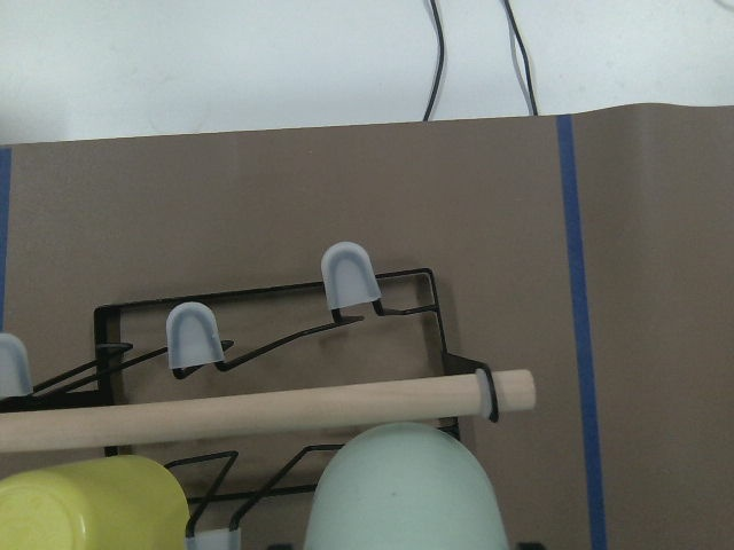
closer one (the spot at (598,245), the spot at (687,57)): spot at (598,245)
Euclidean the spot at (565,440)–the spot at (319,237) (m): 0.21
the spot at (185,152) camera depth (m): 0.38
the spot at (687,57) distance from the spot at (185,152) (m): 0.45
